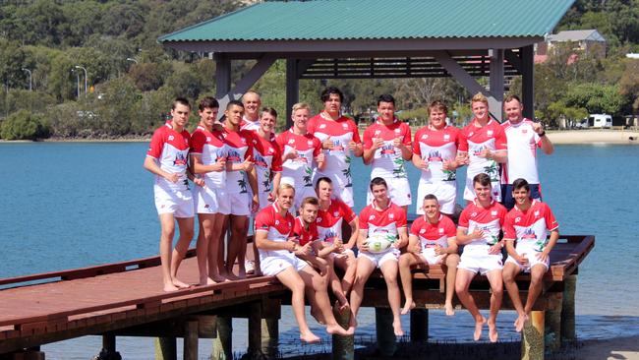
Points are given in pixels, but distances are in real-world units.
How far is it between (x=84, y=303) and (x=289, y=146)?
110 inches

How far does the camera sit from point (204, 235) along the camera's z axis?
39.2 feet

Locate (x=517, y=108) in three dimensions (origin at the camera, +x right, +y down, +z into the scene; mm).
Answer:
(2032, -731, 12570)

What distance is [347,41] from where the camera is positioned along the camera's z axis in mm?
15328

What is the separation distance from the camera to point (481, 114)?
12.6 m

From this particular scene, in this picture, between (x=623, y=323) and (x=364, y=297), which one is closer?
(x=364, y=297)

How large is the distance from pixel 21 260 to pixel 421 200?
67.1ft

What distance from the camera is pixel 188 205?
11594mm

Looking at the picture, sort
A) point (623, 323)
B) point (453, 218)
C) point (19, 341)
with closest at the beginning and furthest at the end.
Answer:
point (19, 341) → point (453, 218) → point (623, 323)

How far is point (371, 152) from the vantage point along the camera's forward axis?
42.3 feet

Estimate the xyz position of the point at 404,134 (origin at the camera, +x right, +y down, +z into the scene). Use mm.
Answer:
(900, -484, 12969)

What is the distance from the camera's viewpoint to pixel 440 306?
12.8 m

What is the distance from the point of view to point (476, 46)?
14883 mm

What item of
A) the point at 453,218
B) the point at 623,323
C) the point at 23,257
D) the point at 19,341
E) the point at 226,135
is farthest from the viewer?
the point at 23,257

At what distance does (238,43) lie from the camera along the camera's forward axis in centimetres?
1545

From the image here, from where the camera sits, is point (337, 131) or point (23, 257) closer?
point (337, 131)

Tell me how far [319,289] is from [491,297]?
188 cm

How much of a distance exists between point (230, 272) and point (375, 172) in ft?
6.14

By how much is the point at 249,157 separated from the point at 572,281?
235 inches

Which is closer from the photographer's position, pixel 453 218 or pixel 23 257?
pixel 453 218

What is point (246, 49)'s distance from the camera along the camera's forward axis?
15.5 meters

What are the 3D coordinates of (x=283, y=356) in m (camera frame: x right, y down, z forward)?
(-0.48, 2.36, 16.38)

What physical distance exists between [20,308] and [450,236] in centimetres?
427
